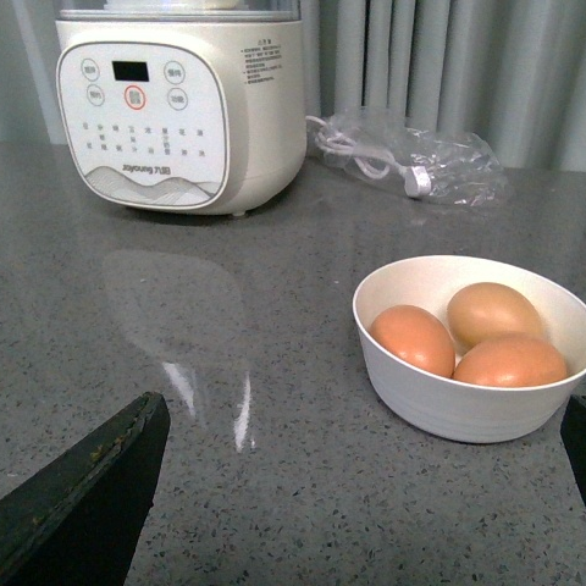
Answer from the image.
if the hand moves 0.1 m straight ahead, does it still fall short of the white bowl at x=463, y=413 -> No
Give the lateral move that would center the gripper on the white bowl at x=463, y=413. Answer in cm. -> Probably 5.4 cm right.
